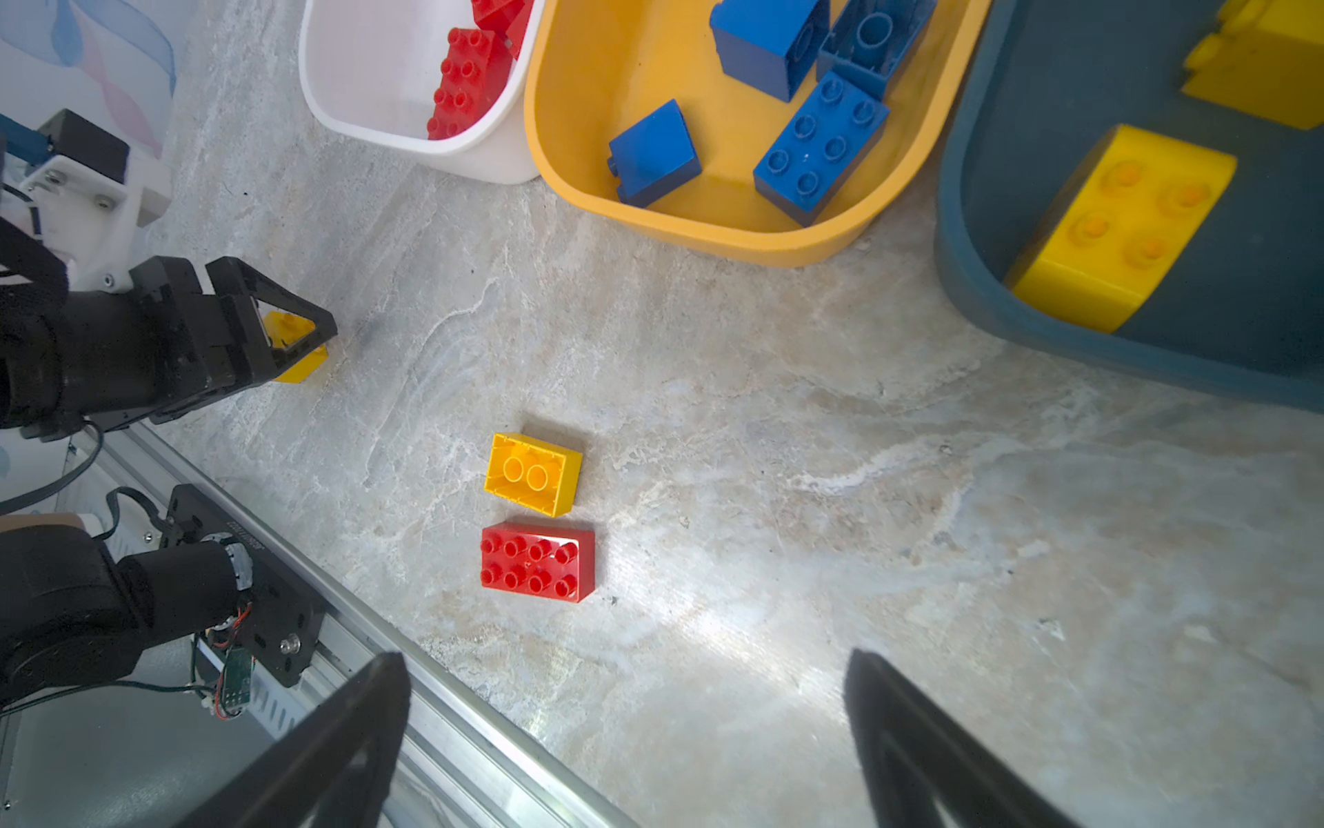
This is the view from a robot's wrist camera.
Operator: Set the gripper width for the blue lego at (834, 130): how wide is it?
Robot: 3.3 centimeters
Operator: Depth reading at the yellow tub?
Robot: 24.1 centimeters
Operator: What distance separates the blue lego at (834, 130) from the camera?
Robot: 19.6 centimeters
